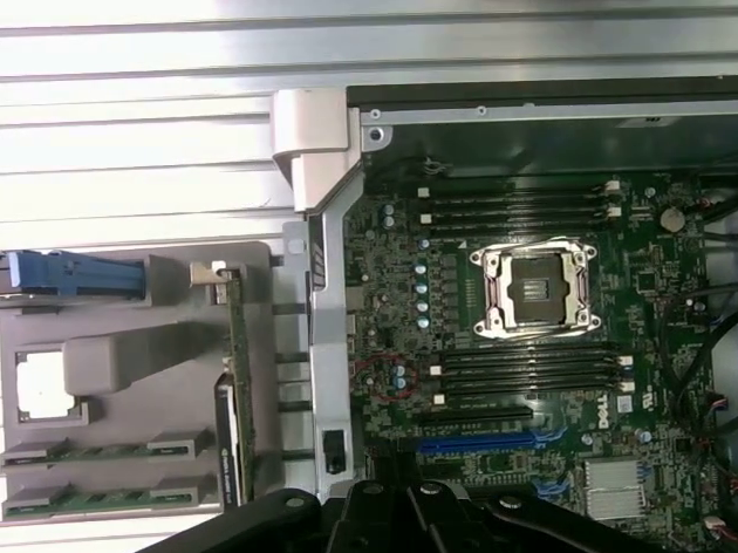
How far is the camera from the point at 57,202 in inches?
14.79

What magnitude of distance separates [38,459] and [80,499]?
44mm

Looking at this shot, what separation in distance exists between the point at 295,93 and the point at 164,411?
27.5 cm

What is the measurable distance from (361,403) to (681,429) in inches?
10.09

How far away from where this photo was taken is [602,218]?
0.362 m

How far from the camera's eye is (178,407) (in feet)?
1.191

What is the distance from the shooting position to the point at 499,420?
0.359 metres

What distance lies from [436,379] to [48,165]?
14.09 inches

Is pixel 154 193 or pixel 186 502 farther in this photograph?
pixel 154 193

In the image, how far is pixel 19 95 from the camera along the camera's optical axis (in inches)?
14.92

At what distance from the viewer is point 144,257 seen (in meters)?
0.334

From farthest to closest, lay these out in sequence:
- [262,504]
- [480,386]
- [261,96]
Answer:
[261,96] > [480,386] > [262,504]

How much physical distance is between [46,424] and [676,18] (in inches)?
24.17

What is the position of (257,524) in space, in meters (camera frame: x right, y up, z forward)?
(-0.022, -0.049, 0.089)

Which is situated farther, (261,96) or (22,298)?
(261,96)

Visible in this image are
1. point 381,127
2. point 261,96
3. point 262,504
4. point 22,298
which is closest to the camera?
point 262,504

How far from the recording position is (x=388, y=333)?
35.5 centimetres

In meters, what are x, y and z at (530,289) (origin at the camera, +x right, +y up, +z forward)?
(0.126, -0.011, 0.362)

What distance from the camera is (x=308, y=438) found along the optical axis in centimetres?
37.4

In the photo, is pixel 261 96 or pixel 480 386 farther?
pixel 261 96

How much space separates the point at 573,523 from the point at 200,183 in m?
0.363

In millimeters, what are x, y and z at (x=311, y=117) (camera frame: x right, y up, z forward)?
(-27, 73, 213)

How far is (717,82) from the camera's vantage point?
220 mm
